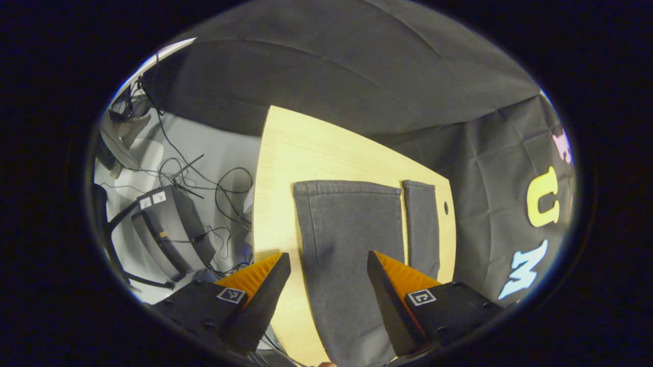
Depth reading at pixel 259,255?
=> ~15.7 cm
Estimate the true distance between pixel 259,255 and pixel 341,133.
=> ~26.0 cm
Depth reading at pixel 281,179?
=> ~20.2 cm
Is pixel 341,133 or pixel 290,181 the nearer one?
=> Pixel 290,181
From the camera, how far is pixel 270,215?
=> ~18.1 cm
